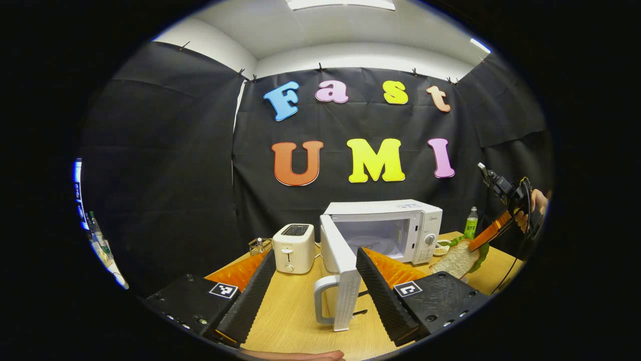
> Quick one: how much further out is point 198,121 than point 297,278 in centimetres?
about 25.4 cm
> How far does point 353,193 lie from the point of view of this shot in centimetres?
about 87.3 cm
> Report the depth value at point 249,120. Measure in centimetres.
about 97.0 cm
